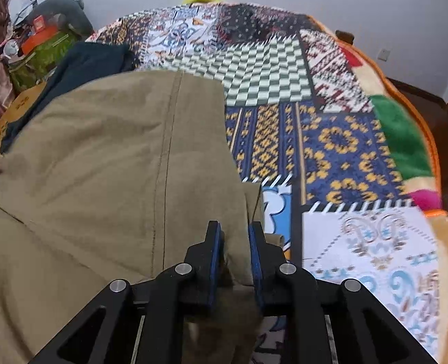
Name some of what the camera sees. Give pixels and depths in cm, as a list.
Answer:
- pants [118,163]: 16.2 cm

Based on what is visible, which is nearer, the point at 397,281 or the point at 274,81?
the point at 397,281

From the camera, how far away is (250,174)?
0.20 meters

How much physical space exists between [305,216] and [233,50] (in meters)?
0.36

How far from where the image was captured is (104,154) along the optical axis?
0.17 m

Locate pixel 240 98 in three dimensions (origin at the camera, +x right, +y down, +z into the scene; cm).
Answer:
(2.2, -11.8, 28.2)

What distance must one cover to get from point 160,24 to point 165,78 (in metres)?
0.38

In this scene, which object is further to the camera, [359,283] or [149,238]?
[149,238]

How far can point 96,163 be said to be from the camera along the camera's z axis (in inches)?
6.20

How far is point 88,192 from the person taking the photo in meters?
0.14

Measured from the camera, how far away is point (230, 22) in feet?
1.30

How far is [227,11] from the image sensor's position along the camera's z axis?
1.394 feet

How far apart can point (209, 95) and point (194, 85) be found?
28 mm

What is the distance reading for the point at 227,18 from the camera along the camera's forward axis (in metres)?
0.41

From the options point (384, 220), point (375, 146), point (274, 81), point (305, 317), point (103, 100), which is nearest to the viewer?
point (305, 317)

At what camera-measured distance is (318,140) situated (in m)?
0.20

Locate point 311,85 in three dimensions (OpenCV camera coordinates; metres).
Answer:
(0.121, -0.134, 0.257)

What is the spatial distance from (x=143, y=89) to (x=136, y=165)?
12.3 cm
